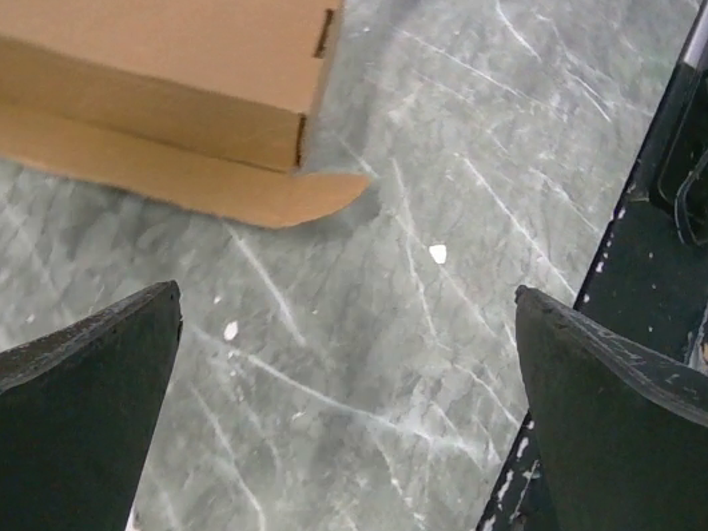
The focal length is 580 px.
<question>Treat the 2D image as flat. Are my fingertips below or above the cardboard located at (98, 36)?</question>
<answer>Below.</answer>
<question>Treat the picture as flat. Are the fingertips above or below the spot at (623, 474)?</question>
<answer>Above.</answer>
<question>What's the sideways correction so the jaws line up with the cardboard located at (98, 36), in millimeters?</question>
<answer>Left 108 mm.</answer>
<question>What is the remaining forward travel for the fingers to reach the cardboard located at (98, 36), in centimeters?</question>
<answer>13.0 cm.</answer>
